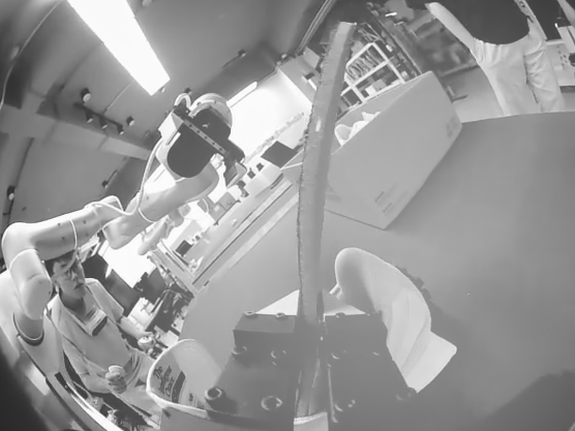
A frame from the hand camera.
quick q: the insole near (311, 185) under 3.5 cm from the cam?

no

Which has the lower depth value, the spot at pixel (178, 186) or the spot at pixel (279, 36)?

the spot at pixel (178, 186)

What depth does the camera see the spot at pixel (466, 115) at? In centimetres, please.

170 cm

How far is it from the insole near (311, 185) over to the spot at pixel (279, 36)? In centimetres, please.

524 cm

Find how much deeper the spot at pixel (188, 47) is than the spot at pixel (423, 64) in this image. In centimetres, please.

34 cm

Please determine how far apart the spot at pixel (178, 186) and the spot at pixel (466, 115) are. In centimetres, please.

288 cm

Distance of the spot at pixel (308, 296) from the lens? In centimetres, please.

9 cm

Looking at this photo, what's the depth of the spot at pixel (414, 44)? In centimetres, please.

223 cm

